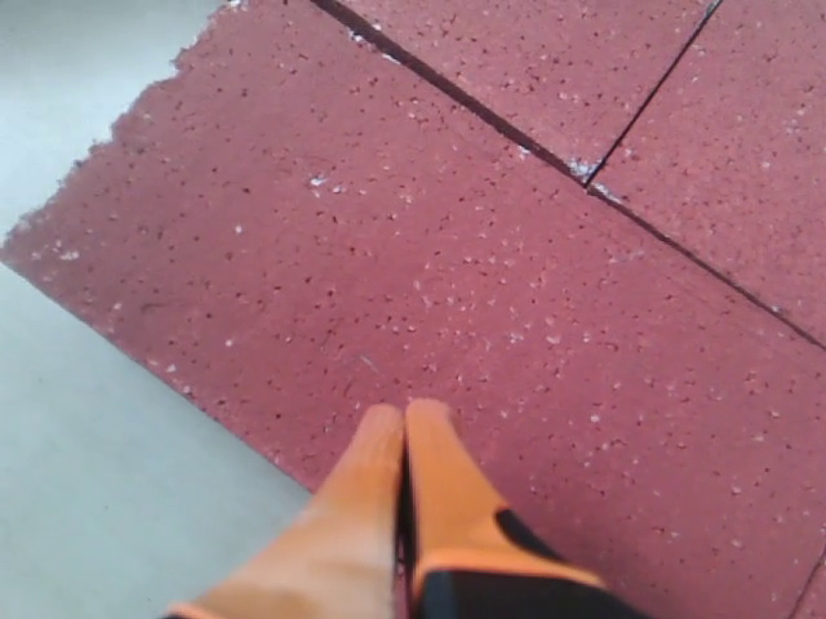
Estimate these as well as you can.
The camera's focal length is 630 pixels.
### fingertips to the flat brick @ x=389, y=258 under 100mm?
Yes.

